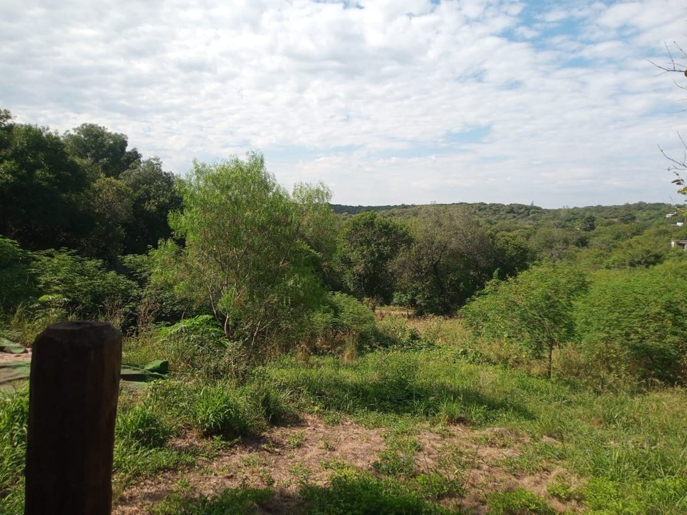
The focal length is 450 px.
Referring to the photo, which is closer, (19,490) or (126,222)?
(19,490)

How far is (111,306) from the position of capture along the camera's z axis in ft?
31.5

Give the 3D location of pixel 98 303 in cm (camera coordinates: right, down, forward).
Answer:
(-541, 102, 986)

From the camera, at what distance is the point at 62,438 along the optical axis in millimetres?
1566

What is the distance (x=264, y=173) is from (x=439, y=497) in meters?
5.30

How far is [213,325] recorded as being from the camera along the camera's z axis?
767cm

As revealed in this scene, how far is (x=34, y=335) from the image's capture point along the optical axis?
6926mm

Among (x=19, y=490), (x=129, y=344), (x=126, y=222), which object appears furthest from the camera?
(x=126, y=222)

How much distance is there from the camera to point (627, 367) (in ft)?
28.9

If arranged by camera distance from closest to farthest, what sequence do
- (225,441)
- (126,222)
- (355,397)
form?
(225,441)
(355,397)
(126,222)

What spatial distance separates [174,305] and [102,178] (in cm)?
1422

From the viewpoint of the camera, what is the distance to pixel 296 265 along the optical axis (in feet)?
24.1

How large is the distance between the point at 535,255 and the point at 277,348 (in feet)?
93.6

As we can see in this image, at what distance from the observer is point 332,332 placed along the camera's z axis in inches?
522

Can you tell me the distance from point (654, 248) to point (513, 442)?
1191 inches

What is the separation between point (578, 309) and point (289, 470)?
8.07 m

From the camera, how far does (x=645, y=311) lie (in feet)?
28.5

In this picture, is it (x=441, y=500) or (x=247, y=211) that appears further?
(x=247, y=211)

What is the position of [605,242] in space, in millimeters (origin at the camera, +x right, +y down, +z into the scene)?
(23030, -1331, 39250)

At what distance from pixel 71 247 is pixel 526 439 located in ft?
61.1

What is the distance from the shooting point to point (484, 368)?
9.91 meters

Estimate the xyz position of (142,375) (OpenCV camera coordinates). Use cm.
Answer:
(-249, 146, 556)
